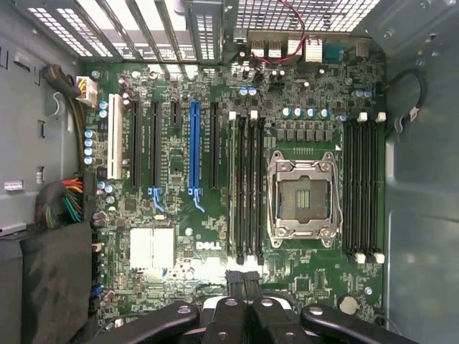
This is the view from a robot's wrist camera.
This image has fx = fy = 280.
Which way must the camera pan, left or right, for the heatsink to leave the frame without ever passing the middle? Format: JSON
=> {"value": "right"}
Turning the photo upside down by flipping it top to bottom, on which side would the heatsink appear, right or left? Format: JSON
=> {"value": "left"}
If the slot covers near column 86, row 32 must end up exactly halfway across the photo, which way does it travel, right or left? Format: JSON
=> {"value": "right"}
